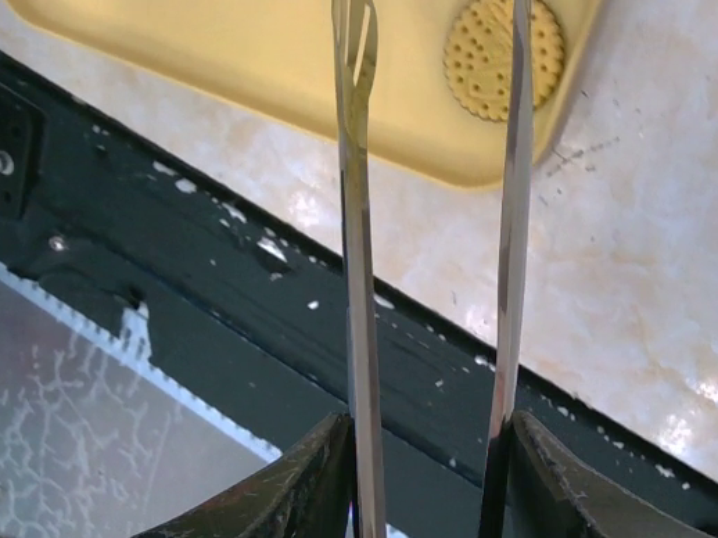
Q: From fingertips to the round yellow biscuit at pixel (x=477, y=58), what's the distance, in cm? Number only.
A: 16.5
